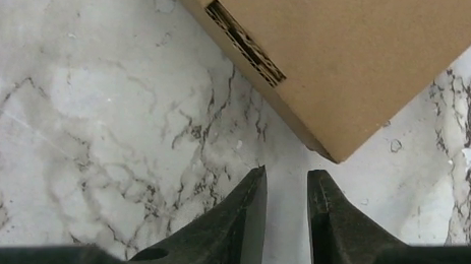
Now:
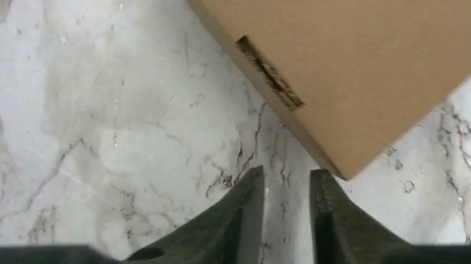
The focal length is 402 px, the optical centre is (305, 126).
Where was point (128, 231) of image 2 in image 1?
[83, 183]
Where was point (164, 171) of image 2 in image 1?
[124, 117]
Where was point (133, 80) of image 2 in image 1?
[91, 13]
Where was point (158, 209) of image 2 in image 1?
[117, 160]
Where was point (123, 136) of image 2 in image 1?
[78, 76]
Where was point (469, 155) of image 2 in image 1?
[462, 115]
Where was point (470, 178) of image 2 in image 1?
[462, 140]
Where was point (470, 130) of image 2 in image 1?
[464, 88]
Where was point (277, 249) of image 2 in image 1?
hidden
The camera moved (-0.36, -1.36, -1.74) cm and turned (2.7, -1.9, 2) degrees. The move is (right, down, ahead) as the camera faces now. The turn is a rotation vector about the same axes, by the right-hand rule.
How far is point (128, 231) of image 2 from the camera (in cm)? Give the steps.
Match in image 1: (83, 183)
Lens distortion: small
Corrected for the turn = (83, 183) rotated by (-2.7, 1.9, -2) degrees = (101, 209)
Shift in x = 101 − 128 = -27 px
Pixels from centre = 101 − 305 = -204 px
Depth = (focal length × move right − pixels from centre × move ahead) / shift = (402 × (-0.36) − (-204) × (-1.74)) / (-27) = (-144.72 − 354.96) / (-27) = -499.68 / (-27) = 18.5 cm
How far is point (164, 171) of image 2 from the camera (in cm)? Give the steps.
Match in image 1: (124, 117)
Lens distortion: small
Corrected for the turn = (124, 117) rotated by (-2.7, 1.9, -2) degrees = (140, 142)
Shift in y = 142 − 171 = -29 px
Pixels from centre = 142 − 126 = 16 px
Depth = (focal length × move down − pixels from centre × move ahead) / shift = (402 × (-1.36) − 16 × (-1.74)) / (-29) = (-546.72 − (-27.84)) / (-29) = -518.88 / (-29) = 17.9 cm
